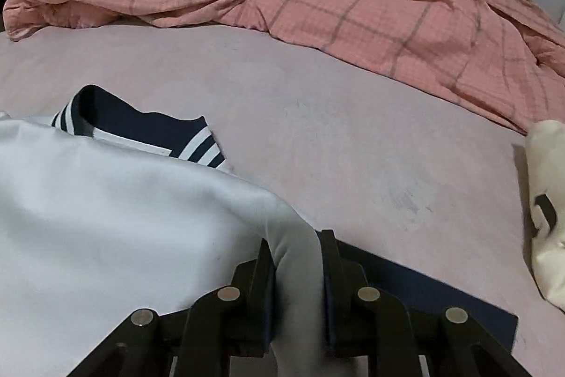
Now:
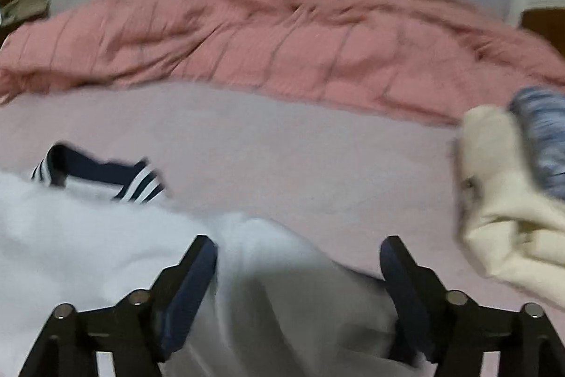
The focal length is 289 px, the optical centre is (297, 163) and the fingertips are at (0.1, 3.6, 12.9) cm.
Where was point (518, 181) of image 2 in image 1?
out of view
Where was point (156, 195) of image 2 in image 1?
[217, 163]
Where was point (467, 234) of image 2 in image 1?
[539, 254]
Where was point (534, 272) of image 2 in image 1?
out of view
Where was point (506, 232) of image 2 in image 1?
out of view
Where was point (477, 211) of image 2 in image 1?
[555, 235]
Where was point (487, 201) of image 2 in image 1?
out of view
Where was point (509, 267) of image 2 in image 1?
[564, 292]
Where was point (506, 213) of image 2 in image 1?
out of view
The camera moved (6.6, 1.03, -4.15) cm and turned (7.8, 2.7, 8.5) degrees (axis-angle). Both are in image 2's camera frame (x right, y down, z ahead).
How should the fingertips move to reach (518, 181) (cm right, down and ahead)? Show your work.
In image 1: out of view, so can't triangulate
Estimated depth ≈ 19.8 cm
Right of the camera ≈ 19.3 cm
Down from the camera ≈ 1.6 cm
Offset = (right, down, depth) - fingertips = (19.3, 1.6, 19.8) - (0.1, 3.6, 12.9) = (19.2, -2.0, 6.9) cm
Between the fingers? no
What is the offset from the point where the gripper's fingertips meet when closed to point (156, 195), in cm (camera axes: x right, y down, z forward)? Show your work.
In image 1: (217, 163)
Lens distortion: too large to triangulate
Estimated depth ≈ 26.3 cm
Right of the camera ≈ -14.1 cm
Down from the camera ≈ 3.2 cm
Offset = (right, down, depth) - fingertips = (-14.1, 3.2, 26.3) - (0.1, 3.6, 12.9) = (-14.2, -0.4, 13.4) cm
Between the fingers? no
